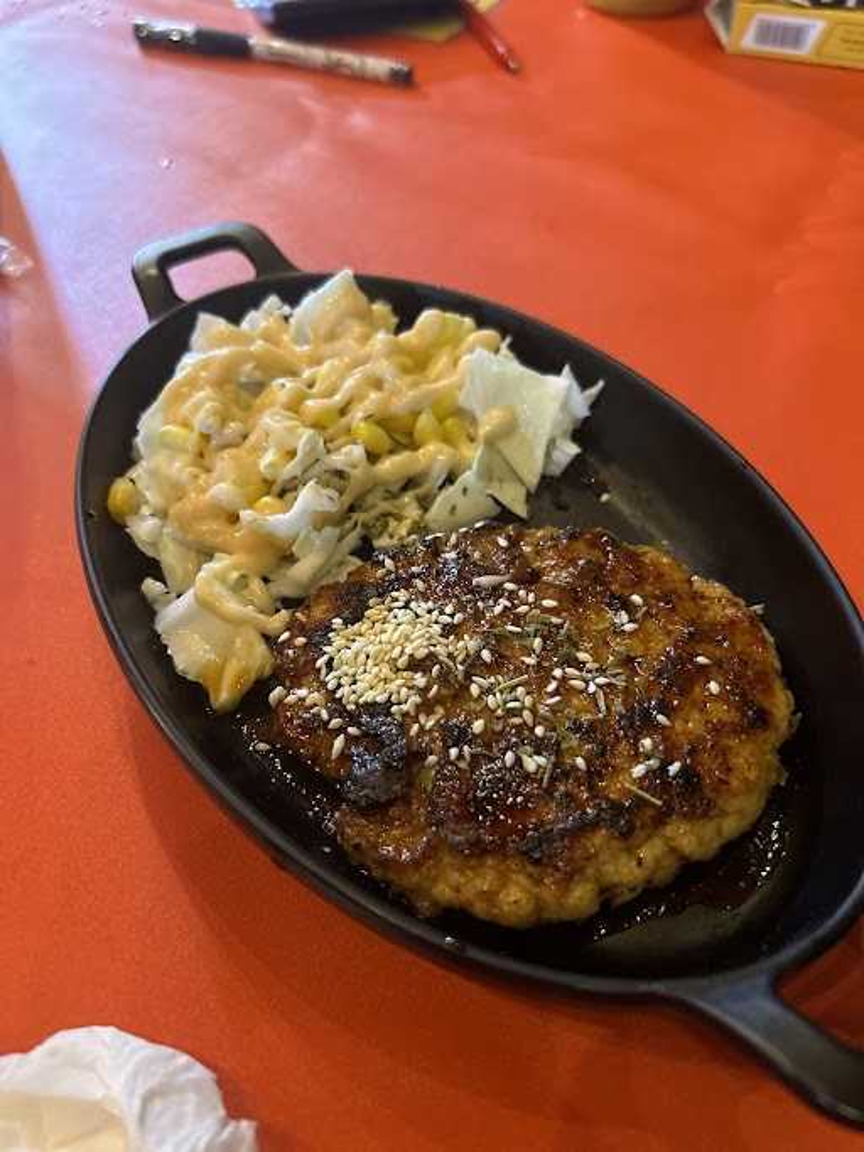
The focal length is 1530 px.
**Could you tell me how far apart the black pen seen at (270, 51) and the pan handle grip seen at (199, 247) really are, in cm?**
19.1

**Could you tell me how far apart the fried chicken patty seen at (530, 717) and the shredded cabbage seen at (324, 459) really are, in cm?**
10.4

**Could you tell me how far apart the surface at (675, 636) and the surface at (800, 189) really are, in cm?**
25.5

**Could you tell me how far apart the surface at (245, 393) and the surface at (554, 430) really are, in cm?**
8.9

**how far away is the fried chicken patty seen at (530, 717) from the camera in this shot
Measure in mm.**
359

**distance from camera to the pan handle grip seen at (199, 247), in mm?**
464

